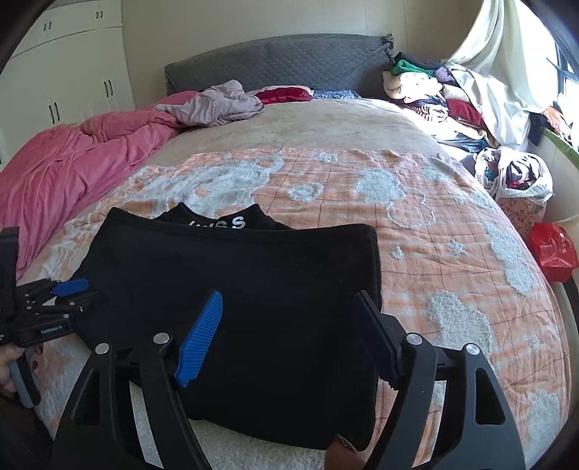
Straight-line distance, the spot at pixel (322, 276) to the spot at pixel (357, 59)? Use mm.

About 1916 millimeters

What's the depth to the spot at pixel (322, 276)? Use mm.

About 207 millimeters

How far is the spot at pixel (235, 231) to the spot at pixel (418, 102)? Use mm.

About 1444 millimeters

Which one is more distant from the lens: the spot at pixel (418, 102) or the spot at pixel (450, 321)?

The spot at pixel (418, 102)

If you measured from the camera, would the spot at pixel (235, 231) or the spot at pixel (357, 59) be closer?

The spot at pixel (235, 231)

How far is the spot at pixel (372, 263) from where the picture was taken? Use mm.

About 201 millimeters

What's the spatial distance between the spot at pixel (372, 263) and the spot at pixel (450, 321)? Use mm.

About 105 millimeters

quick q: the spot at pixel (208, 319) under 58 millimeters from the cam?

No

